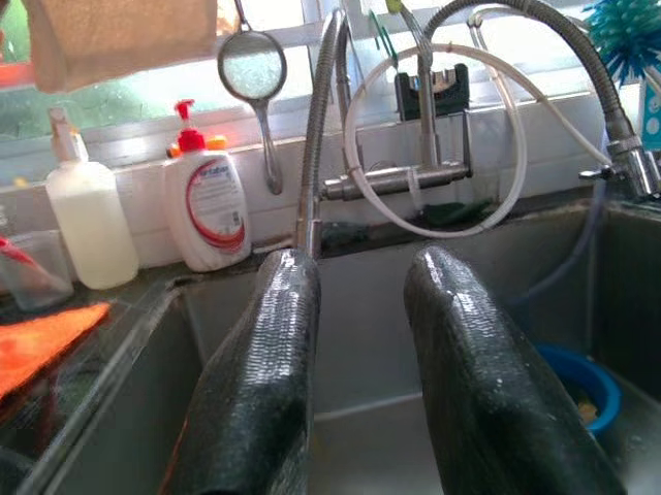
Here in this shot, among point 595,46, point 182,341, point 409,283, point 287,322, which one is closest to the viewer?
point 287,322

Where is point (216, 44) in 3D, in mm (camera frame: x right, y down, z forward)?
(-140, -238, 483)

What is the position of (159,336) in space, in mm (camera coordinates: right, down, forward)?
(-162, 85, 378)

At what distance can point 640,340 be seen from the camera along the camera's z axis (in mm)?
475

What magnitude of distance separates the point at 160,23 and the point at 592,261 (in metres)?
0.599

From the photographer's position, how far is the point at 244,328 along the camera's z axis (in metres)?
0.067

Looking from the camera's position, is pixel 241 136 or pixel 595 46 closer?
pixel 595 46

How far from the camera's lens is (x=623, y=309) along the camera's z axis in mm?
492

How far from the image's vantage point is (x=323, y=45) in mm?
347

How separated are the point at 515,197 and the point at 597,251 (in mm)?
125

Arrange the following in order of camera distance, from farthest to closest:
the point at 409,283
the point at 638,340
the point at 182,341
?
the point at 638,340 > the point at 182,341 > the point at 409,283

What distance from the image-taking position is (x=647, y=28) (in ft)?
1.135

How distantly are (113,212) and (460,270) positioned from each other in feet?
1.588

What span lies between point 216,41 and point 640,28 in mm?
426

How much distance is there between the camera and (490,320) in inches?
2.66

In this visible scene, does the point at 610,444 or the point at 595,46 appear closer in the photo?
the point at 595,46

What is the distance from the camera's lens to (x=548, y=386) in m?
0.058

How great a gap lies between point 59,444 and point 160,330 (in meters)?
0.156

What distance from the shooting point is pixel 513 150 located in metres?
0.537

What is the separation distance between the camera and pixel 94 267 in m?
0.469

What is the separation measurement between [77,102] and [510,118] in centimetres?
58.1

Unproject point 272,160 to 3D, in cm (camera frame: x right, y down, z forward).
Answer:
(-7.8, -10.7, 51.2)

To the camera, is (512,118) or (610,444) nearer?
(610,444)
